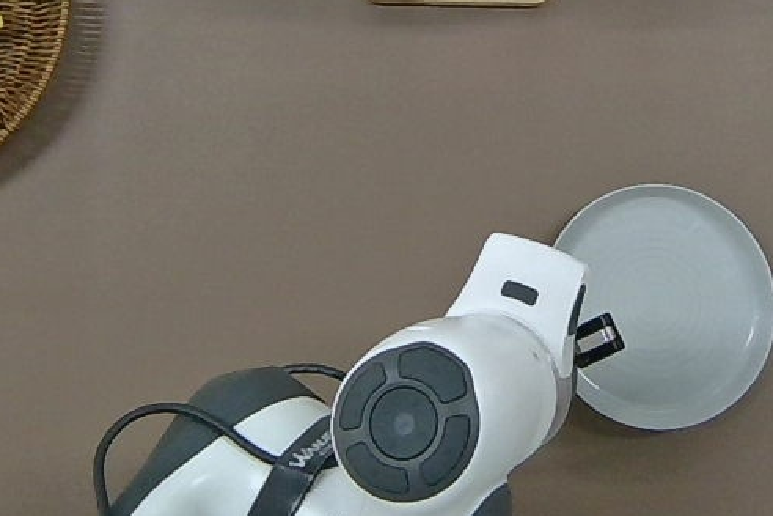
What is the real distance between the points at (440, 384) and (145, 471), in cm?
16.2
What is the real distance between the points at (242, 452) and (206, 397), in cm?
3.9
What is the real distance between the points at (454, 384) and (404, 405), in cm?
2.4
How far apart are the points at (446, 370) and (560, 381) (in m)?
0.133
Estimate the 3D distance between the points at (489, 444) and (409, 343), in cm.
5.9
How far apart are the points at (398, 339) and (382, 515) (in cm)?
7.8
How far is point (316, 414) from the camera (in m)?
0.575
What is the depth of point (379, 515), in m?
0.492
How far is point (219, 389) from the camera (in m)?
0.571
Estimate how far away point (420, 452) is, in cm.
48.6
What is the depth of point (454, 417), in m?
0.490
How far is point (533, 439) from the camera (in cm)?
58.9
